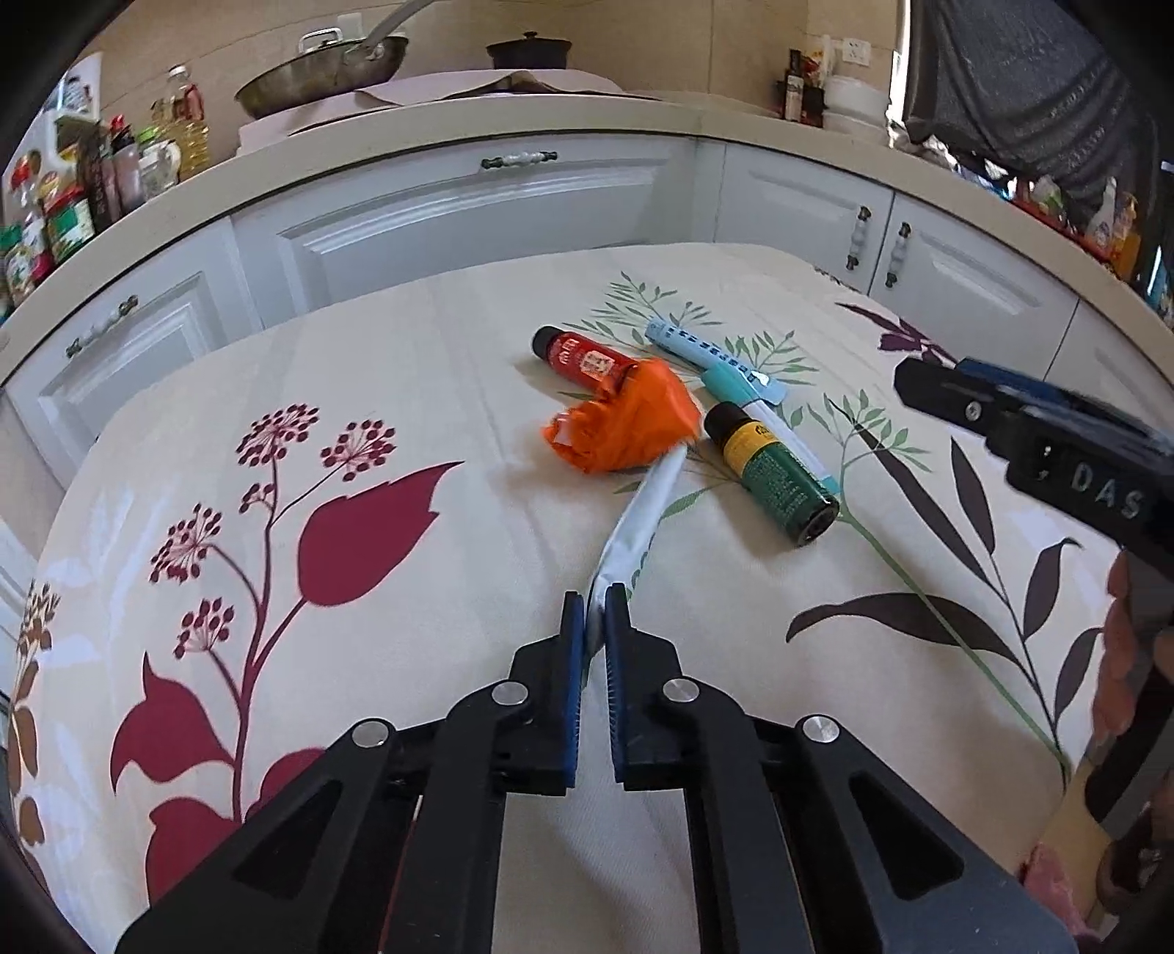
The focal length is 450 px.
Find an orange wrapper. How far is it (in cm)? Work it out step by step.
Pixel: (625, 428)
Edge pixels: (571, 463), (686, 388)
Apparent span = √((686 − 571)² + (463 − 388)²) = 137 px
Actual span ≈ 5.5 cm
Depth = focal length × actual span / apparent span = 450 × 5.5 / 137 = 18.1 cm
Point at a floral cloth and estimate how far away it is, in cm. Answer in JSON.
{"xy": [328, 528], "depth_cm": 16.4}
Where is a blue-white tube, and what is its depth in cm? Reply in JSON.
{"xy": [662, 332], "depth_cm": 24.5}
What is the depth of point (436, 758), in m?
0.06
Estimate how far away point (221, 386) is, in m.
0.25
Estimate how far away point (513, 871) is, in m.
0.09
